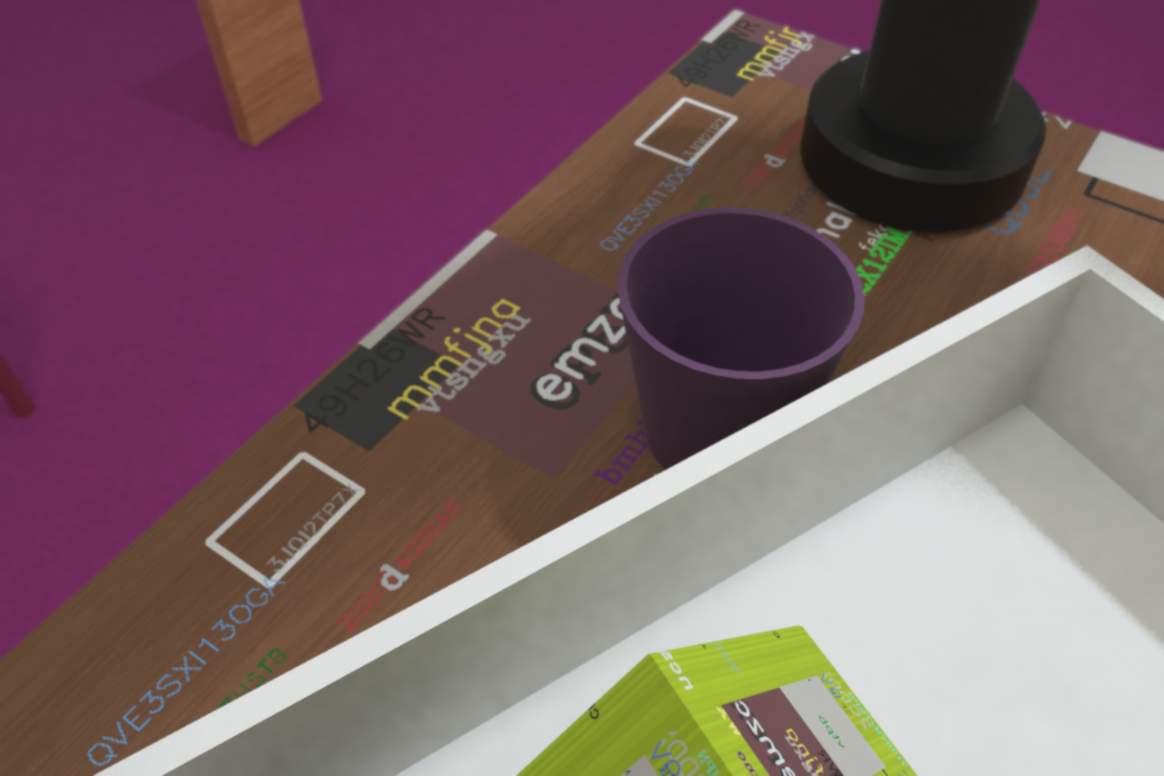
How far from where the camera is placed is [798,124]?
52.8 cm

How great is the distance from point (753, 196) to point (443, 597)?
291mm

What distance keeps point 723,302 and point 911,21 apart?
0.494ft

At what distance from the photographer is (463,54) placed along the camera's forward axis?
6.563 ft

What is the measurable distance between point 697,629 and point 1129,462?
0.556 ft

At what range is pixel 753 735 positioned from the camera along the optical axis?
0.188 m

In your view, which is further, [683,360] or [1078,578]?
[1078,578]

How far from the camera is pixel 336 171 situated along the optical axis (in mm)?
1766

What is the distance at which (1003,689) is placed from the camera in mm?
326

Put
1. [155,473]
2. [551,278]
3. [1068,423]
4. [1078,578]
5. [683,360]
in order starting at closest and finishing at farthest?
1. [683,360]
2. [1078,578]
3. [1068,423]
4. [551,278]
5. [155,473]

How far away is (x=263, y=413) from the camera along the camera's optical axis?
1417mm

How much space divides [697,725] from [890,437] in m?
0.196

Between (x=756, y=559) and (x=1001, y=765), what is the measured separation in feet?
0.320

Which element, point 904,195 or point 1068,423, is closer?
point 1068,423

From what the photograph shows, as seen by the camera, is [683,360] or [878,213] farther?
[878,213]

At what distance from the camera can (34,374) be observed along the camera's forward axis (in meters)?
1.466

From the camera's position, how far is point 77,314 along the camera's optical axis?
60.76 inches

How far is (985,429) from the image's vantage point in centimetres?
39.4

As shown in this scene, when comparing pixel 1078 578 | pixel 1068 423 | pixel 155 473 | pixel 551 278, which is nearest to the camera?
pixel 1078 578

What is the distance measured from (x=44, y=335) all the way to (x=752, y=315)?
1417 millimetres

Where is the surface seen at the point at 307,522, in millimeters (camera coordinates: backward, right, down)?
(-372, -99, 49)

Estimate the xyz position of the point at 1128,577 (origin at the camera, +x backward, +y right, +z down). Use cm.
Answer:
(-35.2, 18.8, 6.5)

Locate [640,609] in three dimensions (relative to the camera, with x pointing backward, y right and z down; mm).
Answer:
(-329, 19, 71)
